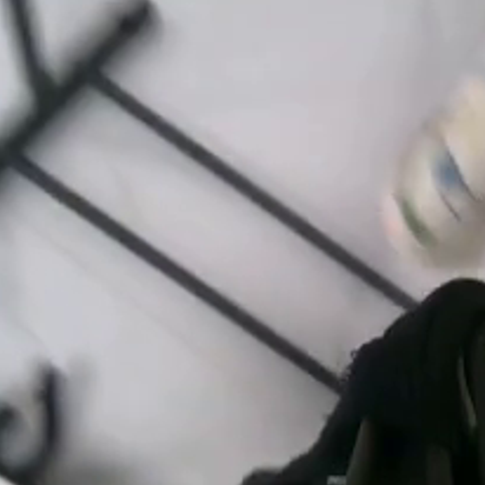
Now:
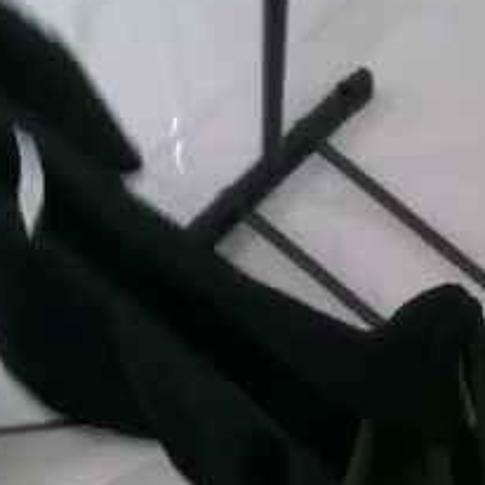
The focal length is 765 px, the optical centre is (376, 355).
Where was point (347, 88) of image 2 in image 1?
[126, 20]
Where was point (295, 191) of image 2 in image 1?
[74, 135]
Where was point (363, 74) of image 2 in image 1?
out of view
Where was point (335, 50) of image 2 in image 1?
out of view
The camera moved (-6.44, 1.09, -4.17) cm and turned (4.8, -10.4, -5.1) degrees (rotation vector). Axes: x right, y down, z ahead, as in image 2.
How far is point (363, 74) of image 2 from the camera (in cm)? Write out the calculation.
In image 1: out of view, so can't triangulate
Estimated depth ≈ 106.5 cm
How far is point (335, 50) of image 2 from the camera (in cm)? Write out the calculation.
In image 1: out of view, so can't triangulate
Estimated depth ≈ 110.4 cm
